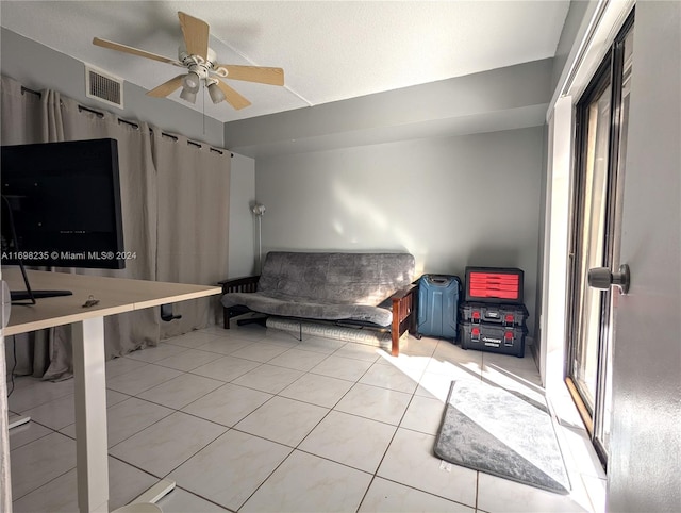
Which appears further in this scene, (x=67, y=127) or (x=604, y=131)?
(x=67, y=127)

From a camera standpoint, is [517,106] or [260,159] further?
[260,159]

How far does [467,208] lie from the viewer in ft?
10.8

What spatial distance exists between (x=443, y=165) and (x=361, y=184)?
0.94 metres

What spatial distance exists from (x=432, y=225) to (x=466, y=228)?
35 cm

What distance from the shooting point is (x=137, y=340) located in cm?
288

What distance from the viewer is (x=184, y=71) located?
8.87 feet

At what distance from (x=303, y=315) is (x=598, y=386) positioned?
2183mm

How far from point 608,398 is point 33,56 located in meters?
4.13

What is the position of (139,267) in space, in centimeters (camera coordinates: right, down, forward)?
(-187, 10, 290)

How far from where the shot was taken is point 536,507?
120 centimetres

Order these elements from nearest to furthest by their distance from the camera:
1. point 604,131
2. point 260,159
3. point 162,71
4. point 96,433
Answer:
point 96,433 → point 604,131 → point 162,71 → point 260,159

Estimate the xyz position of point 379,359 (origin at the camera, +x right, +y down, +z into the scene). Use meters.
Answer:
(0.34, 0.90, 2.72)

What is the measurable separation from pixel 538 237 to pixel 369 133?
76.4 inches

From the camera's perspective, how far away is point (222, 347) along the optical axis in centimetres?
297

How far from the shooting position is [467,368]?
2.51 meters

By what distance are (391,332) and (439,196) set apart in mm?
1572

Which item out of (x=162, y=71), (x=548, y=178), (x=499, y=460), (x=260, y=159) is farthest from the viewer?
(x=260, y=159)

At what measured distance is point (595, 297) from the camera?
5.71 feet

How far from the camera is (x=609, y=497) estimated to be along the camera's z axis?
700mm

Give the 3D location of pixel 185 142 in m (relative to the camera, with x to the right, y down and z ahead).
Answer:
(-1.60, -1.18, 3.22)

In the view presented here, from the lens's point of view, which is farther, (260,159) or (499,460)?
(260,159)

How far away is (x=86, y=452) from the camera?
1024 mm
